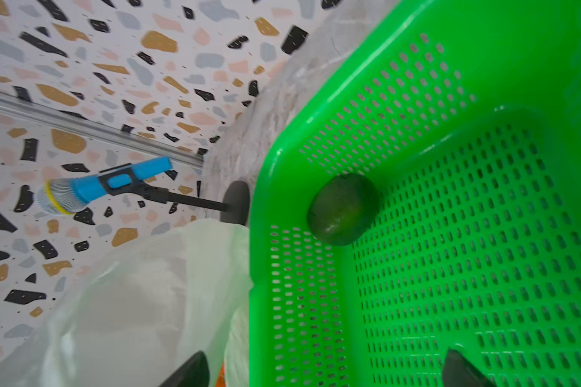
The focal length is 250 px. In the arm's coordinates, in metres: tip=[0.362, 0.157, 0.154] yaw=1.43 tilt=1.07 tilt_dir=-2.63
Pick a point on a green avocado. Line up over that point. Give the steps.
Green avocado: pixel (345, 205)
Going straight down, the gripper lands at: (465, 340)
Error right in the image ≈ -0.068 m
Error up in the image ≈ 0.100 m
Image right, in the arm's axes = (cos(yaw), sin(yaw)) = (cos(1.43), sin(1.43)) = (0.140, 0.990)
Image up, in the arm's axes = (-sin(yaw), cos(yaw)) = (-0.990, 0.140)
Move = error right × image right + error up × image up = -0.068 × (0.140, 0.990) + 0.100 × (-0.990, 0.140) = (-0.109, -0.053) m
New position = tip + move = (0.362, 0.157) + (-0.109, -0.053) = (0.253, 0.104) m
Length of the move = √((-0.109)² + (-0.053)²) = 0.121 m
Lined up before moving (within 0.02 m)? 0.121 ≥ 0.02, so no
